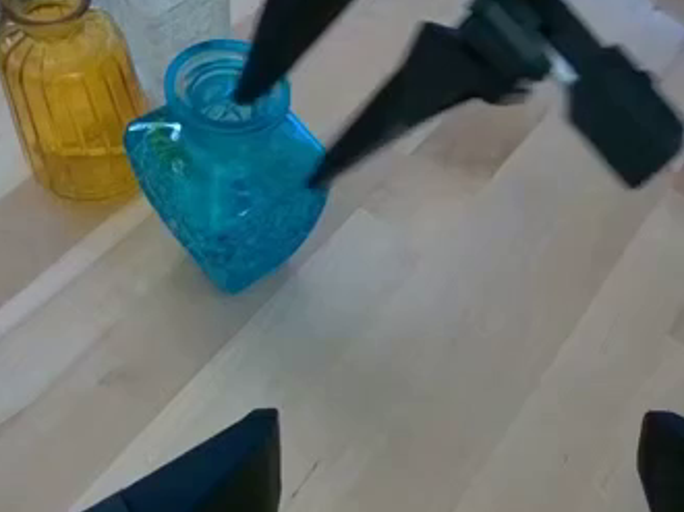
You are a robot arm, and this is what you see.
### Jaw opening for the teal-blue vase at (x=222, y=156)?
7.4 centimetres

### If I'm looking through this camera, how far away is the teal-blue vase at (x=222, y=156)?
26.6 centimetres

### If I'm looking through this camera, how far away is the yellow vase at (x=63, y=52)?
28.4 centimetres

